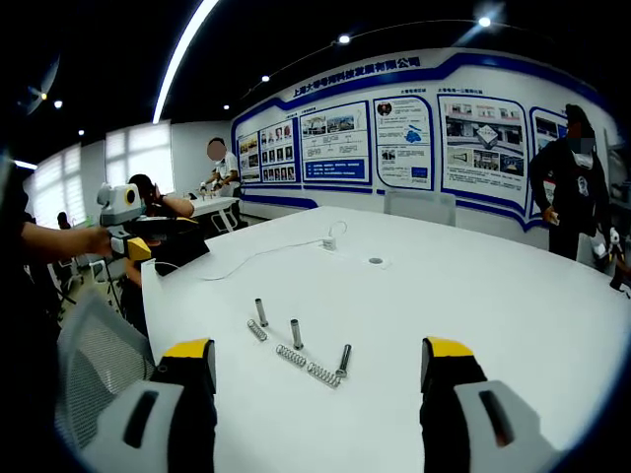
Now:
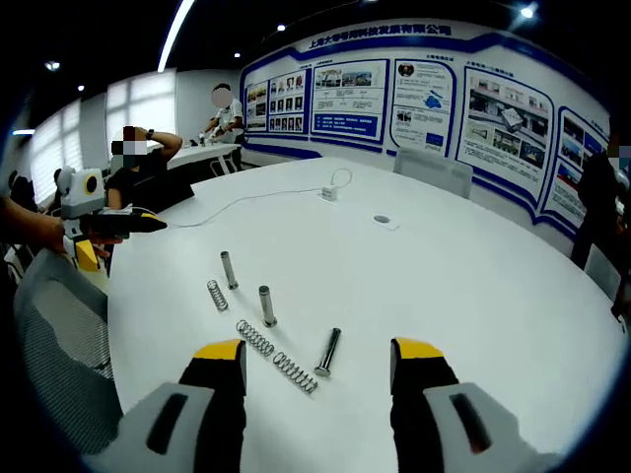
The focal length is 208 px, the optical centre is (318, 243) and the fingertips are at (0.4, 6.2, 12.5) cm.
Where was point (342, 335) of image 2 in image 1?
[353, 350]
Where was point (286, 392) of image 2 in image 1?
[318, 389]
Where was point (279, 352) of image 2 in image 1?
[310, 363]
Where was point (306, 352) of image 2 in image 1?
[326, 363]
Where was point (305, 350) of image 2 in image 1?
[325, 361]
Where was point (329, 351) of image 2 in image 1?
[344, 360]
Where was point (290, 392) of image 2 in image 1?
[321, 389]
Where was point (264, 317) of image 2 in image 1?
[294, 343]
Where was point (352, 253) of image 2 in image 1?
[354, 292]
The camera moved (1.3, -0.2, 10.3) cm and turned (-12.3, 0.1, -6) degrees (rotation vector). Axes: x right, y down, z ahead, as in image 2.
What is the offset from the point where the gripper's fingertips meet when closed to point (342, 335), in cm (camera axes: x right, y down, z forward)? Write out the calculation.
Same point in image 1: (353, 350)
Lens distortion: too large to triangulate
Depth ≈ 22.5 cm
Right of the camera ≈ 2.8 cm
Down from the camera ≈ 10.7 cm
Offset = (right, down, depth) - fingertips = (2.8, 10.7, 22.5) - (0.4, 6.2, 12.5) = (2.4, 4.5, 10.0) cm
Is that point where the fingertips would close? no
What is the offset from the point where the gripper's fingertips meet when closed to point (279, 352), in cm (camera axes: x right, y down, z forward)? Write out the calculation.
Same point in image 1: (310, 363)
Lens distortion: too large to triangulate
Depth ≈ 19.5 cm
Right of the camera ≈ -4.1 cm
Down from the camera ≈ 11.4 cm
Offset = (right, down, depth) - fingertips = (-4.1, 11.4, 19.5) - (0.4, 6.2, 12.5) = (-4.5, 5.2, 7.0) cm
Is that point where the fingertips would close? no
